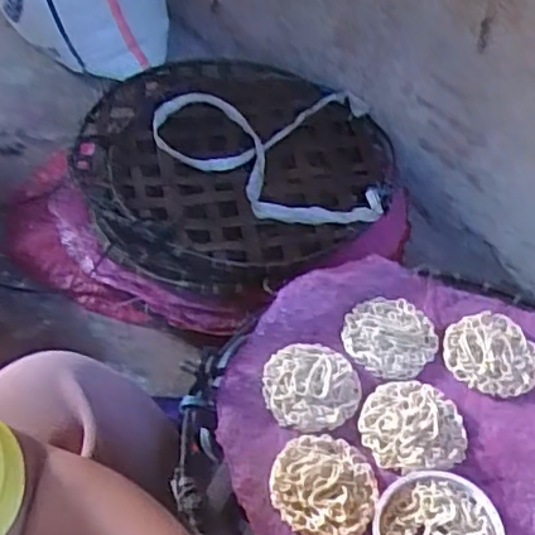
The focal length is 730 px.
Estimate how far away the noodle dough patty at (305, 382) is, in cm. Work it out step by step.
Edges: (261, 388), (361, 388)
Actual size ≈ 7.9 cm
Apparent size = 361 - 261 = 100 px
Depth = focal length · actual size / apparent size = 730 · 7.9 / 100 = 57.7 cm
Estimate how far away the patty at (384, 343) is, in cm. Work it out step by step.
Edges: (341, 339), (439, 339)
Actual size ≈ 8.2 cm
Apparent size = 439 - 341 = 98 px
Depth = focal length · actual size / apparent size = 730 · 8.2 / 98 = 61.1 cm
